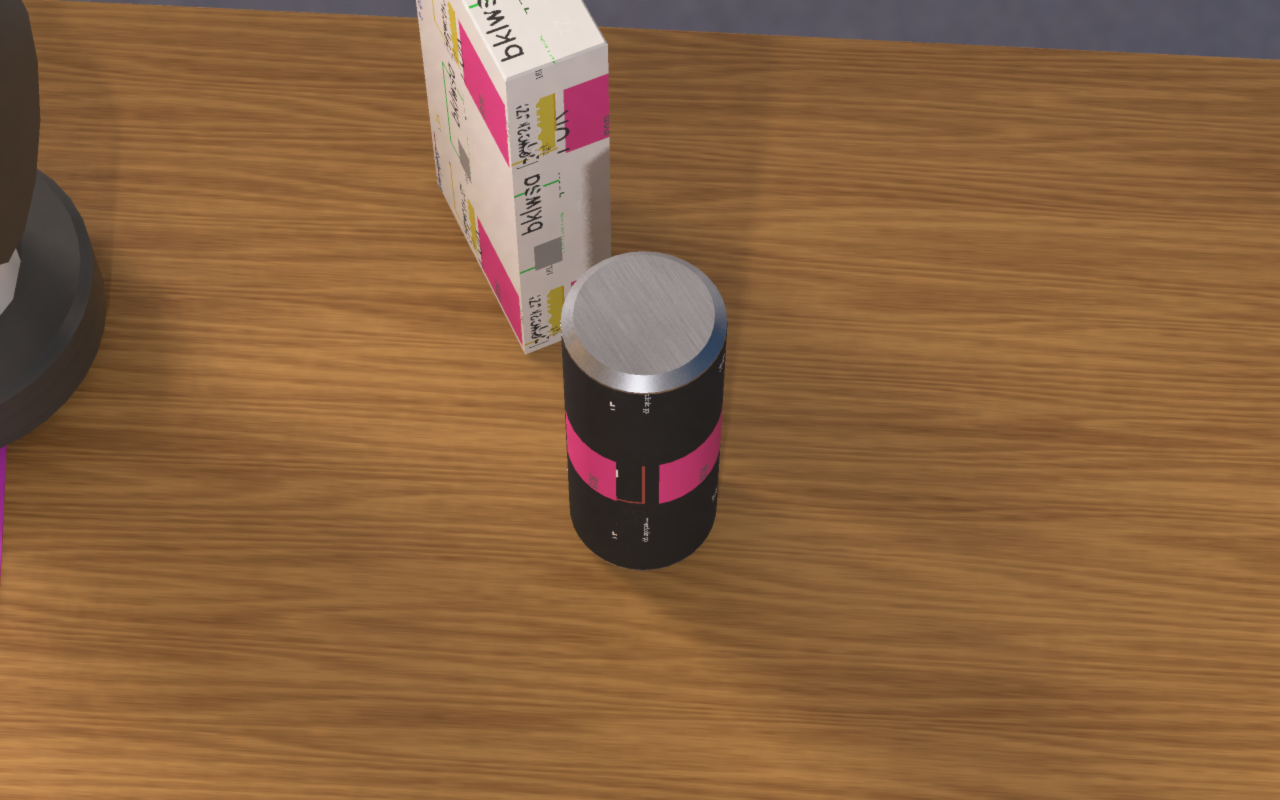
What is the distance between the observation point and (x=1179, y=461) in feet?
3.08

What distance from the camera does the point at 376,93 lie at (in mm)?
1021

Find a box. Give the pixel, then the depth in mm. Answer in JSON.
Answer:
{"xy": [522, 146], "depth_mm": 847}

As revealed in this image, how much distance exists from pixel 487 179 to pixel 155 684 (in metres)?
0.21

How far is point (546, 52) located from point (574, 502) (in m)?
0.17

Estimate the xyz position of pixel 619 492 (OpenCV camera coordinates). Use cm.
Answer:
(-0.7, 3.1, 86.2)

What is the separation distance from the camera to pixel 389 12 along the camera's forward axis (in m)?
1.31

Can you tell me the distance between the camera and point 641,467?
0.84m

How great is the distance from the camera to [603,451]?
2.762ft

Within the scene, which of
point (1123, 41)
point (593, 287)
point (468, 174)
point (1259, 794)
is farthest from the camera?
point (1123, 41)

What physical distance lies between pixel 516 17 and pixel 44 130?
27.0 cm

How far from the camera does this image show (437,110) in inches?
37.07

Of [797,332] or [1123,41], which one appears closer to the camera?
[797,332]

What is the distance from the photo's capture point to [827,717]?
88.7 centimetres

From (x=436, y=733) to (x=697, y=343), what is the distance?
0.583 feet

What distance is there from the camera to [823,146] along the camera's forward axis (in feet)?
3.31

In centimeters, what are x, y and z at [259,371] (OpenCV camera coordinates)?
(-14.2, -1.1, 95.7)
